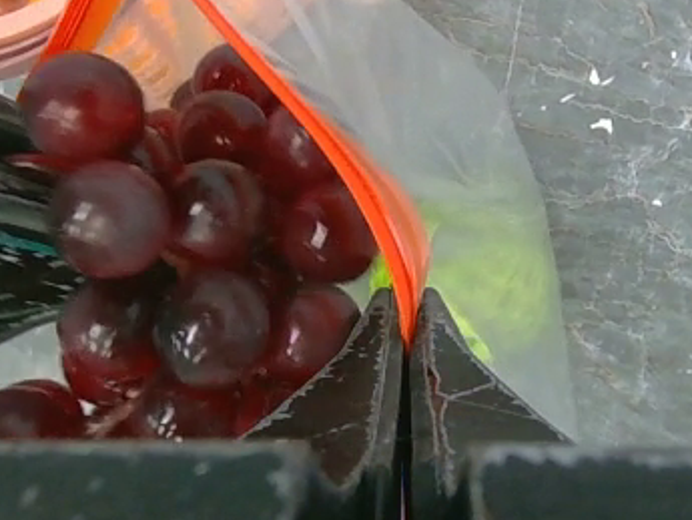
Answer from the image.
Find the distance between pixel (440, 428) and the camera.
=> About 0.084 m
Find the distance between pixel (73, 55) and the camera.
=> About 0.122 m
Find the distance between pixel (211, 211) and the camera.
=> About 0.126 m
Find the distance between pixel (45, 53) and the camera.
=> About 0.160 m
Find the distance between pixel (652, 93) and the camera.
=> About 0.375 m
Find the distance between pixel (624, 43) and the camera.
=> About 0.378 m
